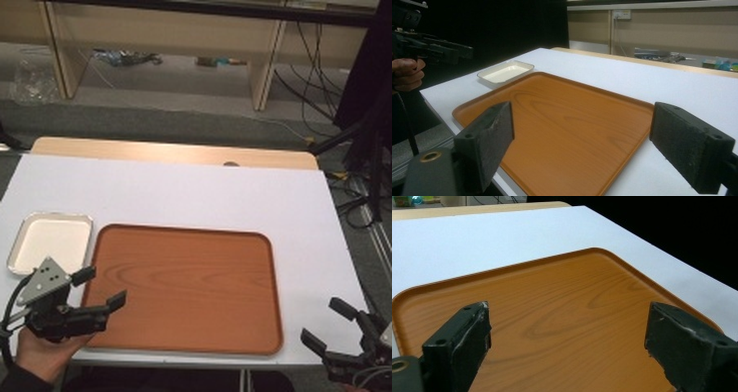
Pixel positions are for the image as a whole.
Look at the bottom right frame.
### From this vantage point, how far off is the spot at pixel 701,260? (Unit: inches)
The depth is 31.5 inches.

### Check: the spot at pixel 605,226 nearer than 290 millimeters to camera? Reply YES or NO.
NO.

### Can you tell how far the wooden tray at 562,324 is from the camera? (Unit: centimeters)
Roughly 28.2 centimeters.

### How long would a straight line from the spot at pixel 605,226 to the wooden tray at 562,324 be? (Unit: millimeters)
Straight line: 383 millimeters.

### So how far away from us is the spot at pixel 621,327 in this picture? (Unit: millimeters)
306 millimeters.

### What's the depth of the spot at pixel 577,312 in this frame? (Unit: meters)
The depth is 0.306 meters.

